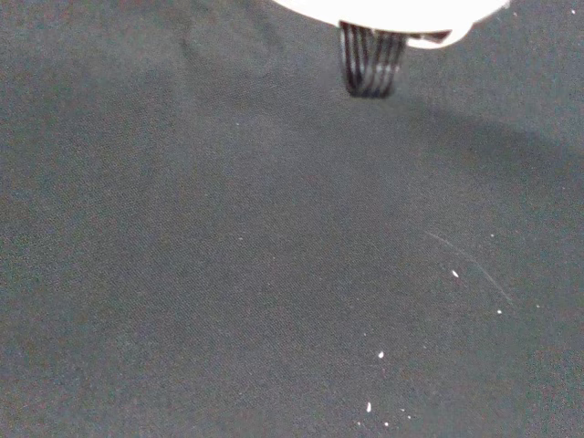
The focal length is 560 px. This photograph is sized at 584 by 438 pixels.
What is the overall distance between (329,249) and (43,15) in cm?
14.3

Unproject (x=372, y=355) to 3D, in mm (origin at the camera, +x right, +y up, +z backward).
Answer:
(31, -54, -222)

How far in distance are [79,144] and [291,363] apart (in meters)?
0.114

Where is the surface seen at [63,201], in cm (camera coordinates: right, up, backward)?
(-8.3, 0.7, -20.3)

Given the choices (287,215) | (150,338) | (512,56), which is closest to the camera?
(150,338)

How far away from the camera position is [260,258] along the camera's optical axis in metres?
0.218

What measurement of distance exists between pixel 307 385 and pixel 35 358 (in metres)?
0.097

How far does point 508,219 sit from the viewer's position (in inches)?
9.99

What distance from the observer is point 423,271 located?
0.236m

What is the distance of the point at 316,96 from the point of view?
0.241 metres

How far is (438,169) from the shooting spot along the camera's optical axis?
0.249 m

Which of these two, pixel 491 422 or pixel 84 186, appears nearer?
pixel 84 186

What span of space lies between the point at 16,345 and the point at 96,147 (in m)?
0.075

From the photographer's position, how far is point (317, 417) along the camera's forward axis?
0.691 ft

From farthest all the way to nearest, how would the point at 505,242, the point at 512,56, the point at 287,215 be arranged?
the point at 512,56 > the point at 505,242 > the point at 287,215

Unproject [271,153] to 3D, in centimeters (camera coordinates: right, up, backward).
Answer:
(-1.0, 2.7, -22.9)

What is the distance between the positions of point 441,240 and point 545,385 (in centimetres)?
7.6

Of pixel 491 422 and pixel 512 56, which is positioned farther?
pixel 512 56

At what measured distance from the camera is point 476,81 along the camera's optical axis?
266mm

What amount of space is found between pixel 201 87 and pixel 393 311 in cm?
12.1

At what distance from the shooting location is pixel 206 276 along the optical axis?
211 mm

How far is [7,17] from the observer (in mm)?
212
